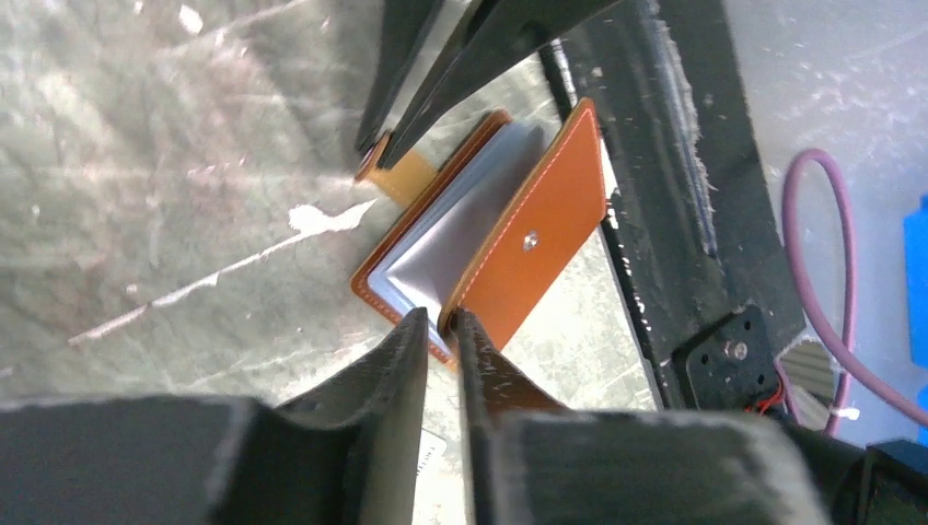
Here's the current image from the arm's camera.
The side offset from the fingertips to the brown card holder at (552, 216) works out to 4.0 cm right.
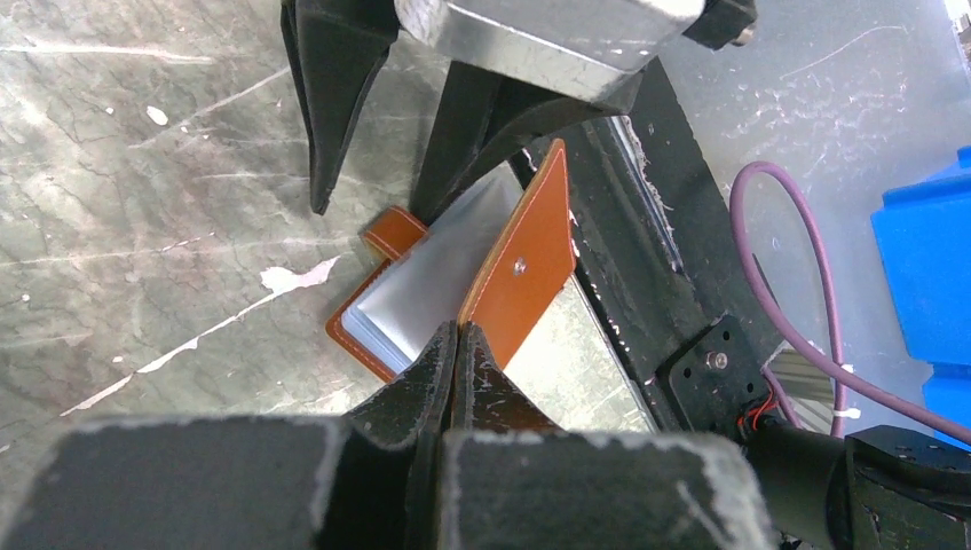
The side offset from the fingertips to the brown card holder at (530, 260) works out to 2.4 cm right.
